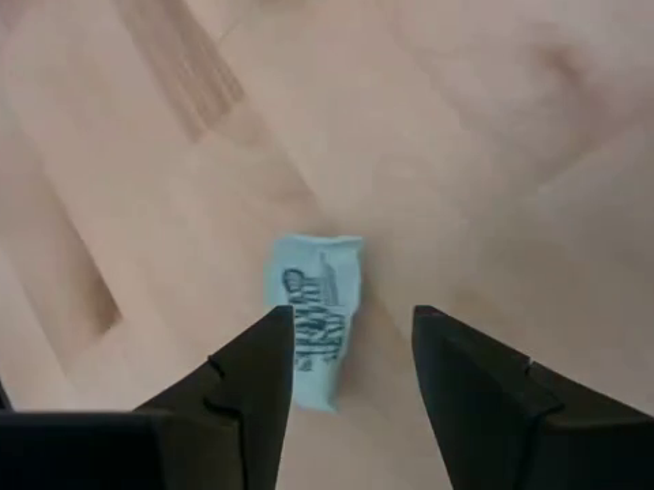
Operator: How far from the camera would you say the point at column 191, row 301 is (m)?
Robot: ~0.162 metres
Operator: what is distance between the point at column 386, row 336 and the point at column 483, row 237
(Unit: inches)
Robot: ~1.6 inches
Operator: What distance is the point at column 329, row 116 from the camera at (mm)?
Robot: ~135 millimetres
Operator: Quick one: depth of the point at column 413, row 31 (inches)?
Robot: ~4.8 inches
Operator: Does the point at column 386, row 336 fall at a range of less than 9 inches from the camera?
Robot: yep
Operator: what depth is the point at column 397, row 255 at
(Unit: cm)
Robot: ~13.1 centimetres
